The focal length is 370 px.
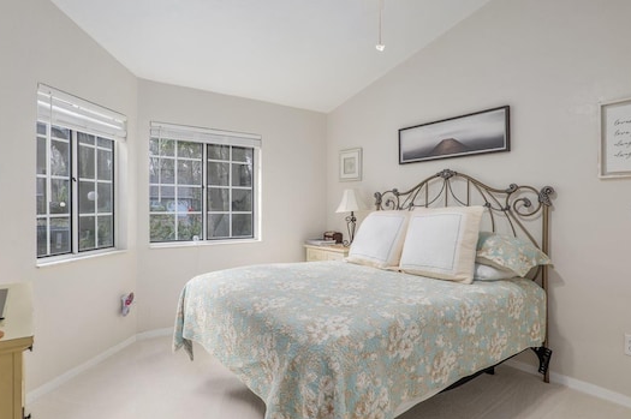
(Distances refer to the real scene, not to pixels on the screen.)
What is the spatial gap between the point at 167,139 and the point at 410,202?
237cm

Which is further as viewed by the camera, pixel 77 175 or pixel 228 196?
pixel 228 196

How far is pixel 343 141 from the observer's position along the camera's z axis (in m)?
4.26

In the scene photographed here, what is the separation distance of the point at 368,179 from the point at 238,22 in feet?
6.52

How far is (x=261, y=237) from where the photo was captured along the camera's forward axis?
393cm

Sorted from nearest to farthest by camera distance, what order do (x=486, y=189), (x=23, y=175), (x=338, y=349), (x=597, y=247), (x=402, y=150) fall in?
(x=338, y=349) → (x=23, y=175) → (x=597, y=247) → (x=486, y=189) → (x=402, y=150)

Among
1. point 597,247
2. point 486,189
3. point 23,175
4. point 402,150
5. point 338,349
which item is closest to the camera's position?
point 338,349

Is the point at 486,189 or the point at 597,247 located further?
the point at 486,189

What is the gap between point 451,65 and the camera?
126 inches

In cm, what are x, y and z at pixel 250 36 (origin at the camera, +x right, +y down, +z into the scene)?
(-52, -138, 290)

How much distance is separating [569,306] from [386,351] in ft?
5.65

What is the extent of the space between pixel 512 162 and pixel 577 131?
44 cm

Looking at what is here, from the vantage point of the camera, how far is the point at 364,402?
147 cm

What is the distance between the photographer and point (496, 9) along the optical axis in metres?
2.93

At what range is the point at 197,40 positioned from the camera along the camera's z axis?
283cm

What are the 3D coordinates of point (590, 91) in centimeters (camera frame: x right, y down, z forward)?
(175, -75, 248)

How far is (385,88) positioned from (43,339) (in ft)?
11.5

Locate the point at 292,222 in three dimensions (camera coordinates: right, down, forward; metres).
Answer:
(-0.27, 0.15, 4.18)

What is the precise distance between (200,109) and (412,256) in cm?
239

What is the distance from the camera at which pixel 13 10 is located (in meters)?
1.96

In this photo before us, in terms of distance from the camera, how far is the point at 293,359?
1480mm

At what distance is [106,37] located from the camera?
261 cm

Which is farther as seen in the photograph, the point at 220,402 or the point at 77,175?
the point at 77,175
